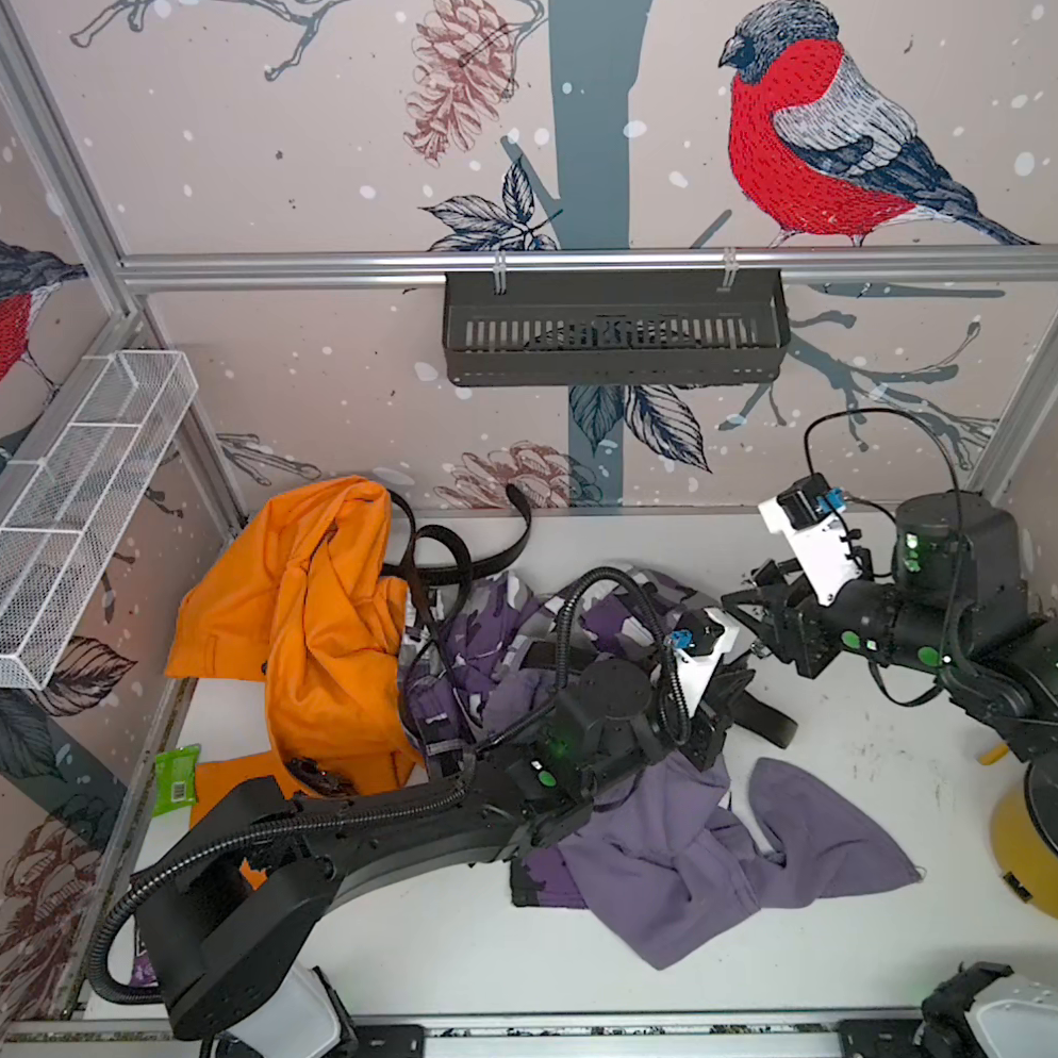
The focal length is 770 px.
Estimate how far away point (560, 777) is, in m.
0.635
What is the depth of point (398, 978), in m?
0.810
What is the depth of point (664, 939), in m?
0.800
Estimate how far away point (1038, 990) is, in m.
0.615
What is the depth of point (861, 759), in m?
0.967
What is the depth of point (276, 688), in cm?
93.5
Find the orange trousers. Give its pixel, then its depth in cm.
(307, 605), 96.4 cm
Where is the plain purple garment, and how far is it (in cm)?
(658, 857), 83.6 cm
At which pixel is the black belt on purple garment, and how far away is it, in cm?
(706, 749), 66.5 cm
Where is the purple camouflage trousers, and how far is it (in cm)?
(482, 656), 97.5 cm
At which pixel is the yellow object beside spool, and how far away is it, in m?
(1029, 872), 0.835 m
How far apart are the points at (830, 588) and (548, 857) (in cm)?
47.5
